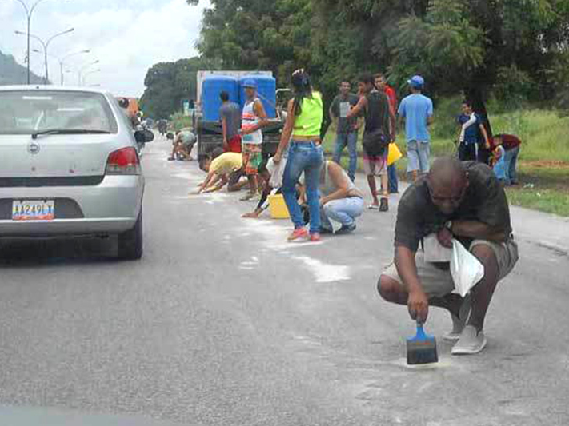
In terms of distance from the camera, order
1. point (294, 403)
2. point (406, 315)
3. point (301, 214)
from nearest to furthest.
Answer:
point (294, 403) → point (406, 315) → point (301, 214)

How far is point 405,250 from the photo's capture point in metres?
5.99

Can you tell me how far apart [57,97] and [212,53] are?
3328cm

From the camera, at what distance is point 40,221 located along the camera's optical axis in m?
9.12

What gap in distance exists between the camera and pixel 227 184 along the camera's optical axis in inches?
741

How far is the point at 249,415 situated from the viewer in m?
5.04

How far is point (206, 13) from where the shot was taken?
43.7m

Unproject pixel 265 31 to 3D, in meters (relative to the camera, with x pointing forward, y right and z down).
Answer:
(39.15, -0.72, -6.77)

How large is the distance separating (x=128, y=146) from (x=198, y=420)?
4.87 meters

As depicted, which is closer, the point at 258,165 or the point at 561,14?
the point at 258,165

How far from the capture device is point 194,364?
6.01 m

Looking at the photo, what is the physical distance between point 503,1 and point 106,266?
11494mm

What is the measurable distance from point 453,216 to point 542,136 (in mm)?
31320

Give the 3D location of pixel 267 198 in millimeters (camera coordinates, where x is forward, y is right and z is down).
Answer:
(13983, -224, -192)

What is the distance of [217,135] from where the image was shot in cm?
2640

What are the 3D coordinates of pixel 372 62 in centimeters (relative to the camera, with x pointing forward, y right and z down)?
(2176, 182, -311)

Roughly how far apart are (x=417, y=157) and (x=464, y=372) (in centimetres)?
1014

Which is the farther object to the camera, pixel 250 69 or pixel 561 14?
pixel 250 69

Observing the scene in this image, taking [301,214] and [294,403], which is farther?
[301,214]

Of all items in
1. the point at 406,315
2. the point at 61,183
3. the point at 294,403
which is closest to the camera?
the point at 294,403

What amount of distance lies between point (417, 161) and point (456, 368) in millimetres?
10031

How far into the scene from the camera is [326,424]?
192 inches

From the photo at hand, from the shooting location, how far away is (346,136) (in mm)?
16435
